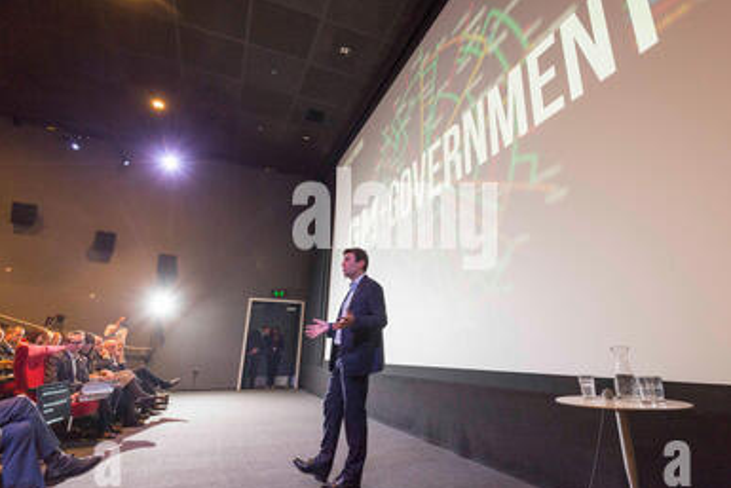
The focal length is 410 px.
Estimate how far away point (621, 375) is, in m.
1.536
